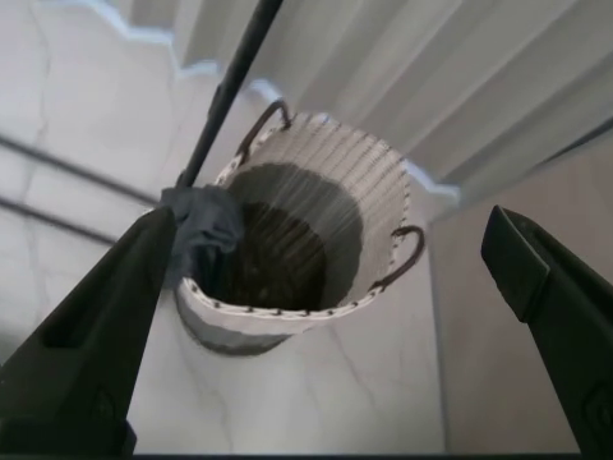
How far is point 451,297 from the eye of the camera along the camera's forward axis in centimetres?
131.0

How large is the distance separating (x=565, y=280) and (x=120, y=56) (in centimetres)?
133.0

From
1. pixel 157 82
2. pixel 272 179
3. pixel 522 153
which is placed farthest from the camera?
pixel 522 153

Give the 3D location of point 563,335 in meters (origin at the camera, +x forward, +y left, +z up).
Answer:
(0.141, -0.088, -0.036)

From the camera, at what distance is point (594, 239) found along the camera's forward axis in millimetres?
1006

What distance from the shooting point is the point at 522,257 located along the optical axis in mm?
166

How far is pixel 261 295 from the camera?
1.046 meters

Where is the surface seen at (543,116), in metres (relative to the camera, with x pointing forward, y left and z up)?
(1.300, -0.748, 0.357)

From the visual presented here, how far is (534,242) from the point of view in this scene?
0.537 feet

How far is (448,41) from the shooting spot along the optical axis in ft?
3.688

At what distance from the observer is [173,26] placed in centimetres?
124.2

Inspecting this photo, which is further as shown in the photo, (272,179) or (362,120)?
(362,120)

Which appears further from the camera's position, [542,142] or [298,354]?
[542,142]

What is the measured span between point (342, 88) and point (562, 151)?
752mm

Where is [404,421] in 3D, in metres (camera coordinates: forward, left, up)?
(1.109, -0.263, -0.515)

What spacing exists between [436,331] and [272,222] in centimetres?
65.2

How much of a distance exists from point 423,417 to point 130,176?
1019mm

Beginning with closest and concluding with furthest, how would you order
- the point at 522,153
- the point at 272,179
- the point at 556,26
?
the point at 272,179
the point at 556,26
the point at 522,153

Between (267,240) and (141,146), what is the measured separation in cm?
42.8

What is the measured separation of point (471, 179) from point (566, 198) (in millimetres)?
491

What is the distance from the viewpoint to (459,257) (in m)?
1.350

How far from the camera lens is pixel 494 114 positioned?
130.5cm

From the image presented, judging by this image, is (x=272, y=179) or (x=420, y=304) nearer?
(x=272, y=179)
